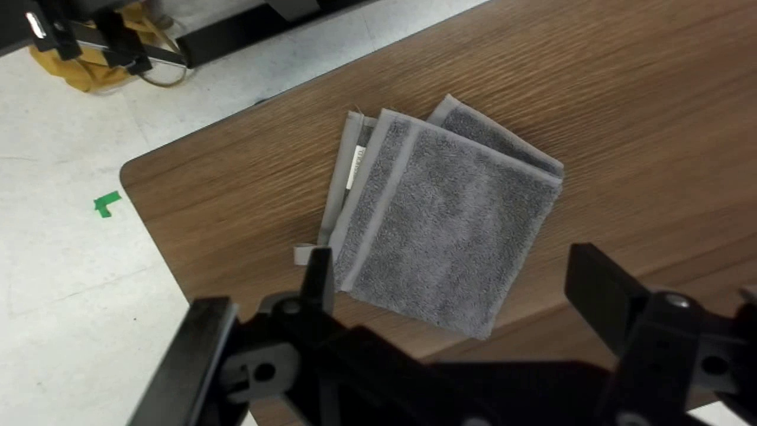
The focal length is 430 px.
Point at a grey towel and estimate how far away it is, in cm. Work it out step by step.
Position in the image: (449, 219)
Edges: (390, 310), (487, 117)
Apparent size = sqrt((487 - 390)**2 + (310 - 117)**2) = 216 px
True size ~ 18.5 cm
Depth = focal length * true size / apparent size = 430 * 18.5 / 216 = 36.8 cm
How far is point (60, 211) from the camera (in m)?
1.178
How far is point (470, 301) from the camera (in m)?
0.383
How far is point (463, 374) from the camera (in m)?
0.092
